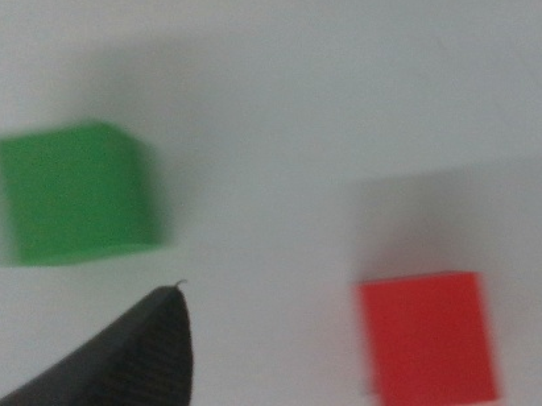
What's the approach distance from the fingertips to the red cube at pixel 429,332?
3.7 in
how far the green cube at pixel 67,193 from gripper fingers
6.4 in
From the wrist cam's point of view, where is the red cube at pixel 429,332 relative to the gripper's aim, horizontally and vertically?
Right 1.0 in; down 2.8 in
